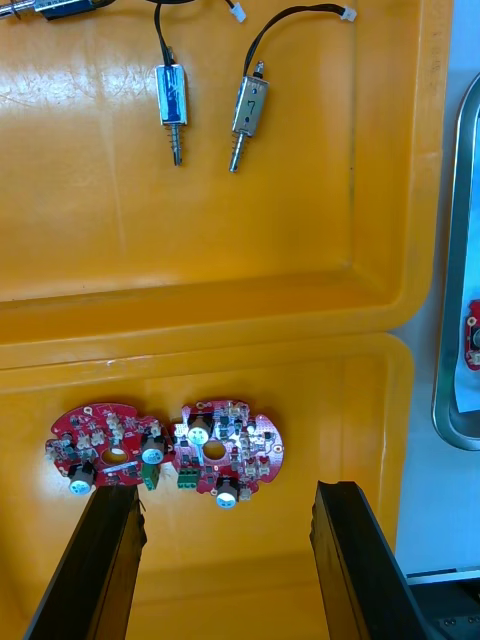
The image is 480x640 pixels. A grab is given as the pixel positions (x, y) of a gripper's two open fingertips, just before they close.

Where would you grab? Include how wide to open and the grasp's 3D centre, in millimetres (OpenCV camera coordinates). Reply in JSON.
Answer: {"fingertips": [[212, 119], [271, 136]], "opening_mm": 37, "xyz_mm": [7, -110, 236]}

